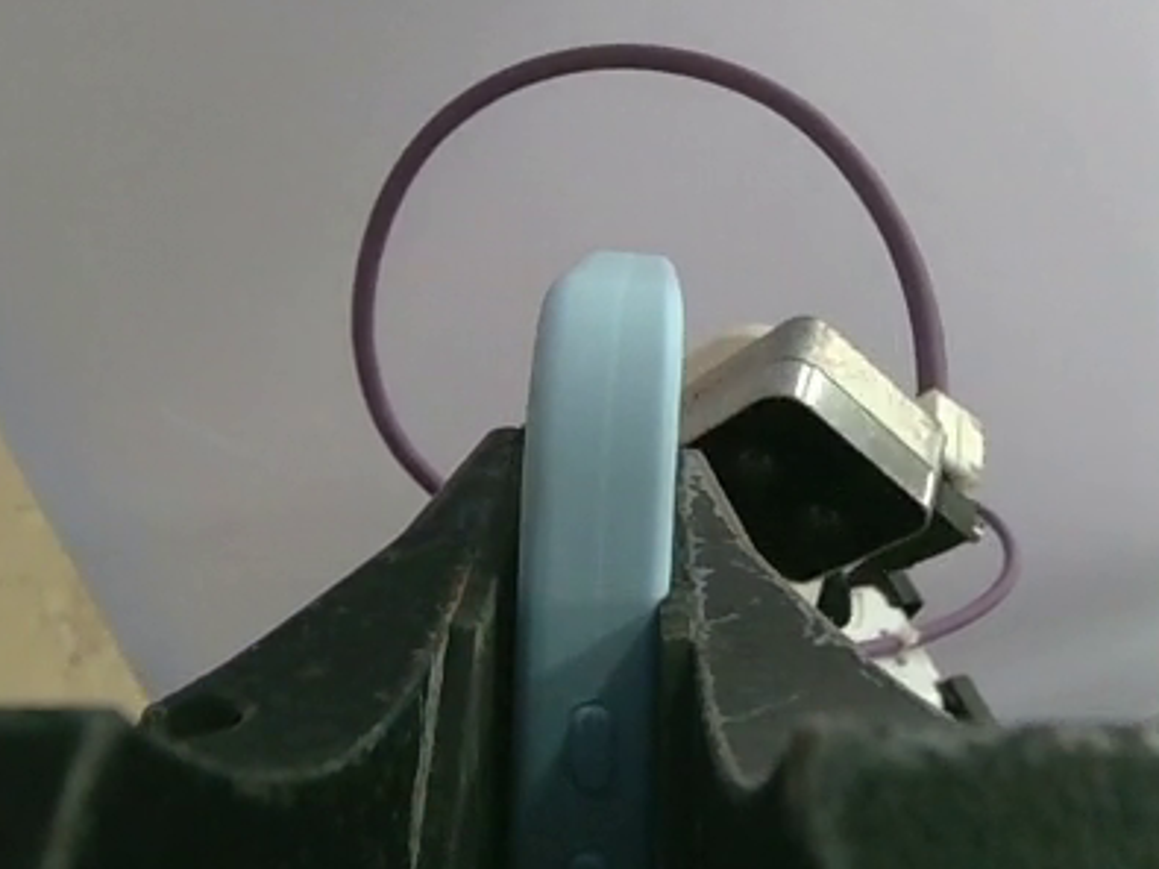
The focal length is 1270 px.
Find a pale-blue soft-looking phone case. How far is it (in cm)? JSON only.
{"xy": [608, 330], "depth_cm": 10.8}
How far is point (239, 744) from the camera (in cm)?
6.7
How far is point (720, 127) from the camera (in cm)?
84.1
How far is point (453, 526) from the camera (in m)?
0.111
